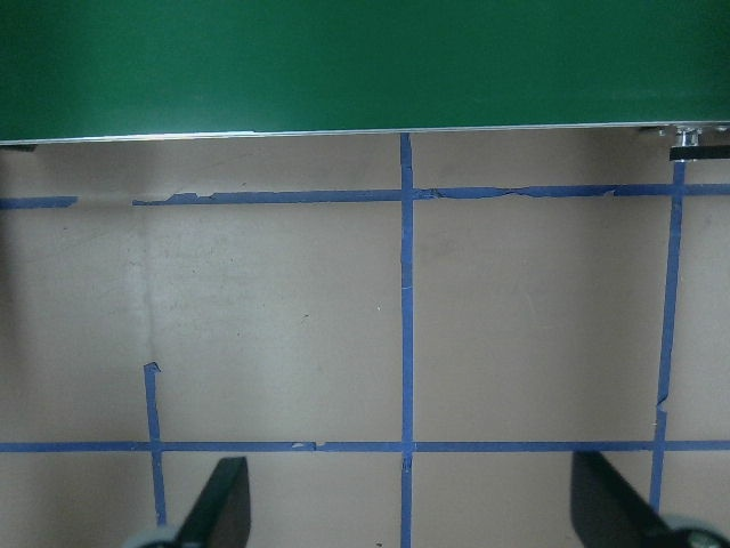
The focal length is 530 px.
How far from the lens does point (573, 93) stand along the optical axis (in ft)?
1.271

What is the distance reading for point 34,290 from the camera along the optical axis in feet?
1.640

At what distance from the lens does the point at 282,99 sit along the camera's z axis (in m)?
0.394

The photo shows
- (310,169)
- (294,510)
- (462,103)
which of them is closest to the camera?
(462,103)

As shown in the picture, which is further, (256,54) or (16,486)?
(16,486)

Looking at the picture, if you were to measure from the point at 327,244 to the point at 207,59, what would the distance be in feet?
0.596

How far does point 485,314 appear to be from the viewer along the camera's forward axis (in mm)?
490

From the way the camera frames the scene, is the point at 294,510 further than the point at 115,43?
Yes

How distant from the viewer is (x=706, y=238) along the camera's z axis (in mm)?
474

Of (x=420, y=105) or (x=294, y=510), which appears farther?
(x=294, y=510)

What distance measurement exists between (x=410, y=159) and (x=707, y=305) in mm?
304

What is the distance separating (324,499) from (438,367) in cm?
17.6

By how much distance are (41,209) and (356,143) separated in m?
0.298

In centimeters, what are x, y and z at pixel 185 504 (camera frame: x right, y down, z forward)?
(-18.5, 23.2, 52.9)

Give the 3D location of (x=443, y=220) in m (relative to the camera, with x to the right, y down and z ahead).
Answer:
(0.067, -0.047, 0.479)

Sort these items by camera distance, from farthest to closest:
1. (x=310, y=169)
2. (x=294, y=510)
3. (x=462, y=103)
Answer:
(x=294, y=510) → (x=310, y=169) → (x=462, y=103)

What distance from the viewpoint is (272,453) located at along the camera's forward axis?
518 mm

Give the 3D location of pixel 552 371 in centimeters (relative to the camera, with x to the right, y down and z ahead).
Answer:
(17.2, 9.3, 49.6)

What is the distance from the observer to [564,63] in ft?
1.263

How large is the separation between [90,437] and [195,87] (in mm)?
358

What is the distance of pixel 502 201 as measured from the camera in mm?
474

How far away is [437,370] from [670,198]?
26.0 cm

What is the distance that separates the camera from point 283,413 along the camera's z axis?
1.677 ft
